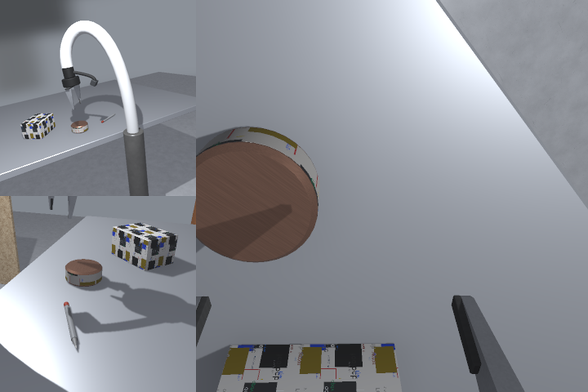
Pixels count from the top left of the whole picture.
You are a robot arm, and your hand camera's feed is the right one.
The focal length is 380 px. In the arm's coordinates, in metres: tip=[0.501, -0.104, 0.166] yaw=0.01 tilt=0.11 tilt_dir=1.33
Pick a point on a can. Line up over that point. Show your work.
Can: at (250, 195)
Spot straight below the gripper: (334, 145)
Gap right in the picture ≈ -0.050 m
Gap up in the picture ≈ -0.016 m
Picture right, in the arm's axes = (cos(yaw), sin(yaw)) = (cos(0.01), sin(0.01)) = (1.000, 0.010)
Picture up, in the arm's axes = (-sin(yaw), cos(yaw)) = (-0.010, 1.000)
Move = gap right × picture right + gap up × picture up = -0.050 × (1.000, 0.010) + (-0.016) × (-0.010, 1.000) = (-0.050, -0.017) m
New position = tip + move = (0.501, -0.104) + (-0.050, -0.017) = (0.451, -0.121) m
Length of the move = √((-0.050)² + (-0.017)²) = 0.053 m
Lined up already (within 0.02 m)? 0.053 ≥ 0.02, so no
